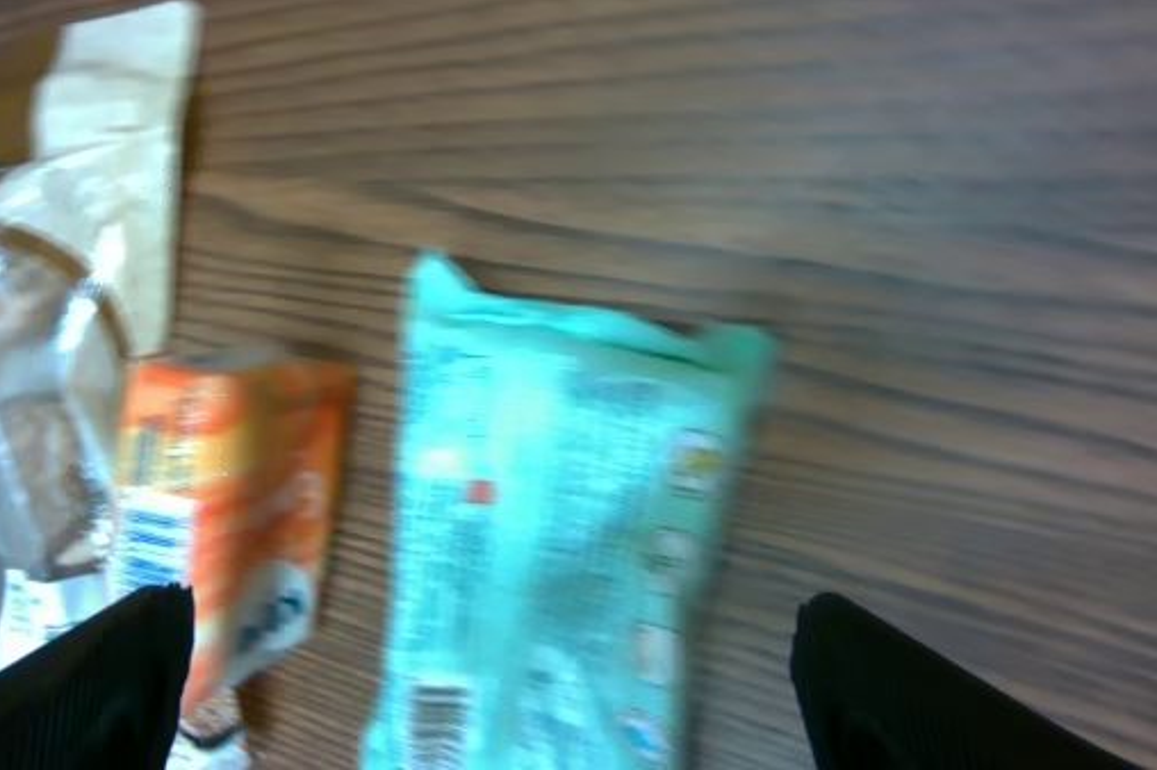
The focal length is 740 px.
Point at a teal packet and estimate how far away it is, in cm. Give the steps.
Location: (577, 408)
Edges: (396, 510), (705, 579)
Size in pixels = sqrt((705 - 396)^2 + (579 - 510)^2) = 317 px
Real size: about 6.5 cm
Distance from the camera = focal length * real size / size in pixels = 740 * 6.5 / 317 = 15.2 cm
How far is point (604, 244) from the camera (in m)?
0.169
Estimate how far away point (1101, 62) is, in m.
0.135
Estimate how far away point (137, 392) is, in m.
0.150
